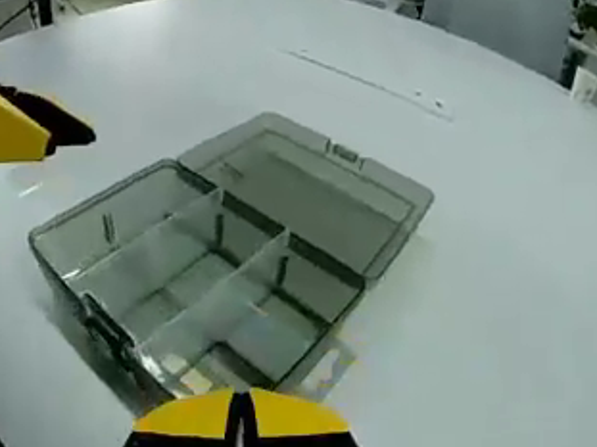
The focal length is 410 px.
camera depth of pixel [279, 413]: 9.5cm.
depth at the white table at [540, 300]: 29.3cm.
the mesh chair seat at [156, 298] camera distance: Not visible.
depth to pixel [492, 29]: 100.1cm.
